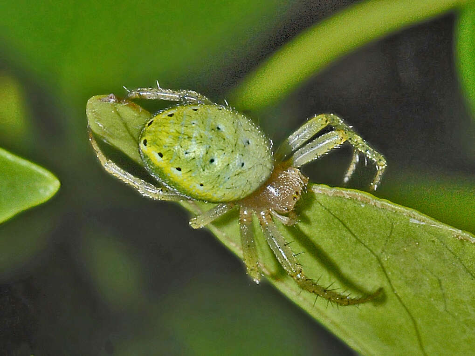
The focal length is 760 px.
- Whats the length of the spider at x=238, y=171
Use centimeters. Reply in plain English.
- A ruler laid along the spider at x=238, y=171 would read about 1.2 cm.
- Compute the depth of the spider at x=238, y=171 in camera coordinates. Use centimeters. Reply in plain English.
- In this image, the depth of the spider at x=238, y=171 is roughly 2.8 cm.
